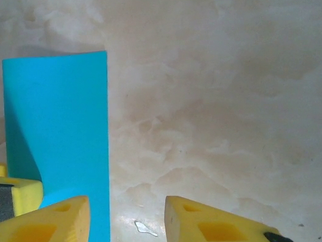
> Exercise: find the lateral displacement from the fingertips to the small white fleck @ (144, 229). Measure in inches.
right: 0.5
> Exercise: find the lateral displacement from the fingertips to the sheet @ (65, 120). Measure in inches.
left: 1.9
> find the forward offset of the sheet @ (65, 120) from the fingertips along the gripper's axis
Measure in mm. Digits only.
99
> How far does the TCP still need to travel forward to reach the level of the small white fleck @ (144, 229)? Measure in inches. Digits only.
1.7
